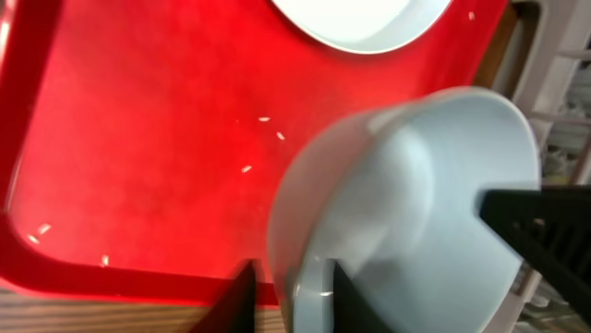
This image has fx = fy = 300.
Q1. Distance of the point at <223, 220> from the lens?
A1. About 21.5 cm.

Q2. Please tell me the depth of the point at <292, 54> as seen from the camera.
A2. About 20.4 cm from the camera.

Q3. So how far away from us is the point at <144, 283> in this picture?
A3. The depth is 19.7 cm.

